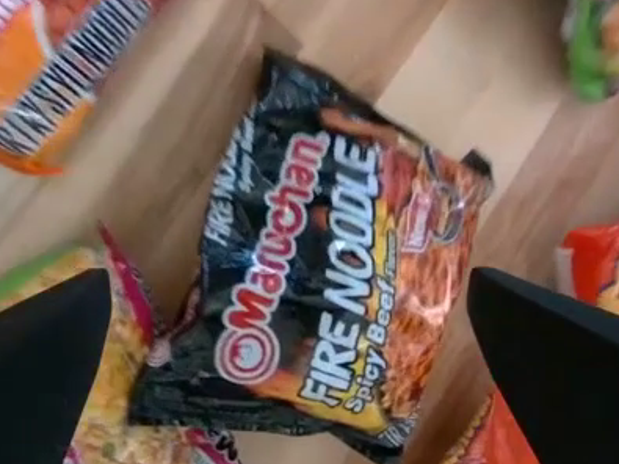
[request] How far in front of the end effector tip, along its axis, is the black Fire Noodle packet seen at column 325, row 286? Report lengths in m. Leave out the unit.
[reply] 0.063
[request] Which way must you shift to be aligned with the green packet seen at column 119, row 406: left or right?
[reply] left
